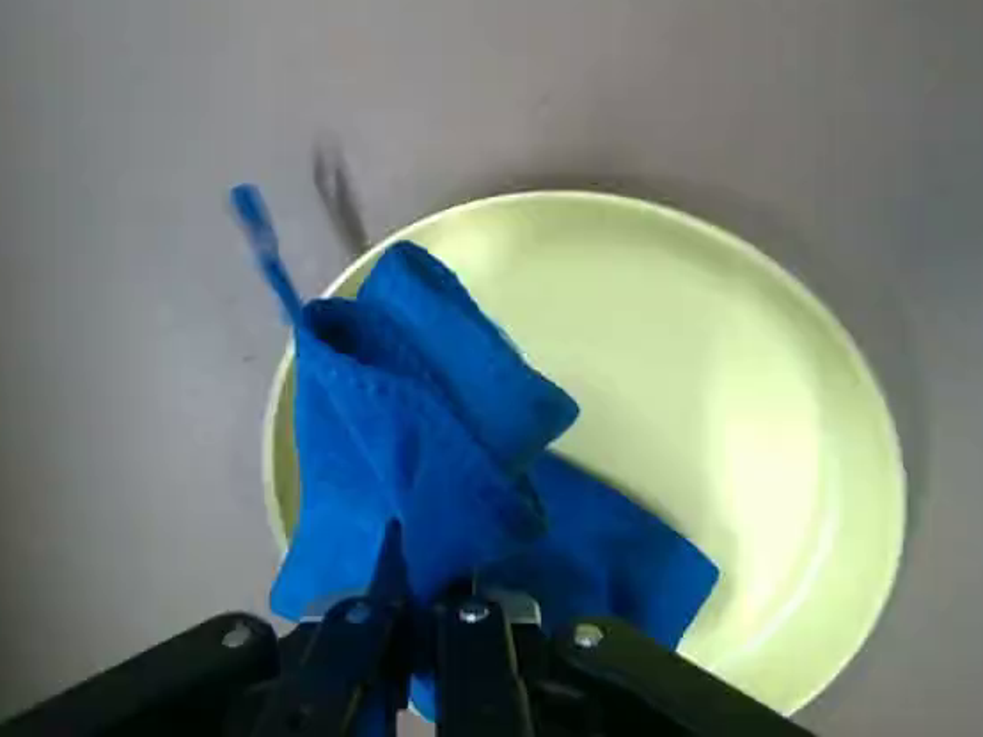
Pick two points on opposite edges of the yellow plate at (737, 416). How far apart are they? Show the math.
Real size ≈ 15.7 cm
Edges: (477, 201), (881, 610)
Size in the image = √((881 - 477)² + (610 - 201)²) = 575 px
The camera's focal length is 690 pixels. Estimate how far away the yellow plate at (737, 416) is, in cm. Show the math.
Depth = focal length × real size / size in the image = 690 × 15.7 / 575 = 18.8 cm
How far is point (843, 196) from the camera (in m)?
0.18
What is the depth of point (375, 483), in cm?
12.4
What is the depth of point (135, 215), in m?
0.23
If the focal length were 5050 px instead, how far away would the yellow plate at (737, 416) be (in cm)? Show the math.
Depth = focal length × real size / size in the image = 5050 × 15.7 / 575 = 137.9 cm
